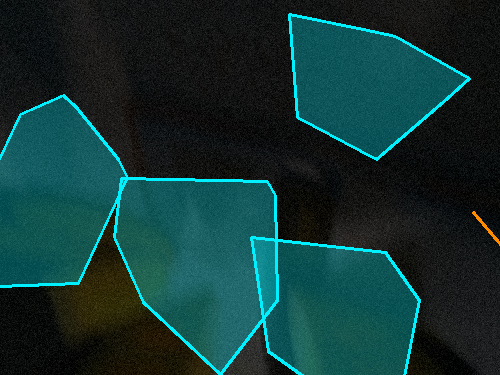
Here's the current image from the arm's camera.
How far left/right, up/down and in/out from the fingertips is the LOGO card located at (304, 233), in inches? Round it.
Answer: 0 inches right, 1 inch up and 0 inches back.
